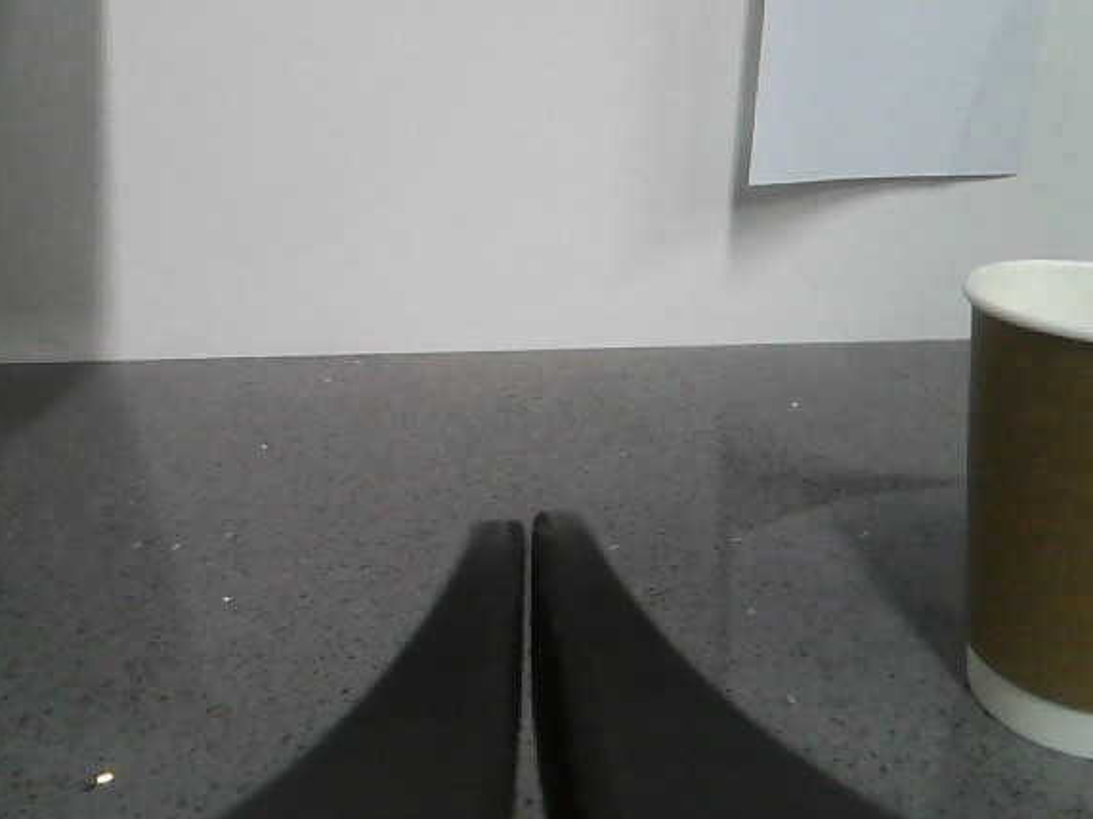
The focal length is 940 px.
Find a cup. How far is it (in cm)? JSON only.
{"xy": [1063, 508], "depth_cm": 26.6}
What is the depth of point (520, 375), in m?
0.612
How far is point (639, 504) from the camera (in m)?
0.431
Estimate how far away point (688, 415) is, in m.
0.537
